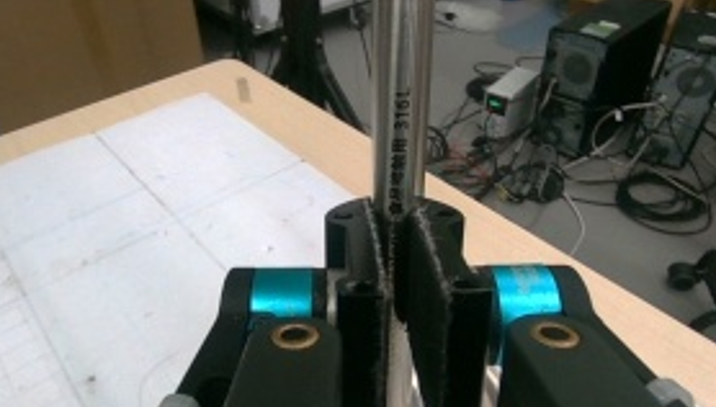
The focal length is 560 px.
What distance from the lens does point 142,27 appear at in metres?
1.934

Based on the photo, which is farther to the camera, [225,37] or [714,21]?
[225,37]

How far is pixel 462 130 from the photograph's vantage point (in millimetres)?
1790

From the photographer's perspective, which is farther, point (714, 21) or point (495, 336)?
point (714, 21)

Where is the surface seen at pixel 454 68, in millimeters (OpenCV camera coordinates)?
(362, -509, 2157)

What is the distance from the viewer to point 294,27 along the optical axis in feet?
4.790

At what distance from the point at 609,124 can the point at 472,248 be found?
131.9 cm

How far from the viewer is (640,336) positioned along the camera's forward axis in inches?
14.69

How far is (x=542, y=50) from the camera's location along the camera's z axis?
2.252 metres

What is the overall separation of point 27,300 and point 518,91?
149.8 cm

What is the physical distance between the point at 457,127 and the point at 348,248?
1.763 m

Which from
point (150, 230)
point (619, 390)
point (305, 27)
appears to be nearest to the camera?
point (619, 390)

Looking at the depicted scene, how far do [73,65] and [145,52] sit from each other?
0.246 m

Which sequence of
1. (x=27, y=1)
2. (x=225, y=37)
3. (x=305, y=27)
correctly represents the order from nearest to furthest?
(x=305, y=27) < (x=27, y=1) < (x=225, y=37)

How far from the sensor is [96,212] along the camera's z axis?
0.474 meters

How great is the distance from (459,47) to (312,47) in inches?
39.47

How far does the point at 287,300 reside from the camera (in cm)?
8.7

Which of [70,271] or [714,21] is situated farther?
[714,21]

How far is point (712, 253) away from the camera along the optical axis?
3.851 ft

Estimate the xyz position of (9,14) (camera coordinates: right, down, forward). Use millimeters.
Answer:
(-1084, -588, 1698)

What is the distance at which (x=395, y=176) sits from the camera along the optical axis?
105mm

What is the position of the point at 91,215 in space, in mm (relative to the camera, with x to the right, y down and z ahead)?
(-230, 10, 470)

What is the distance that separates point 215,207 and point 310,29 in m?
1.089
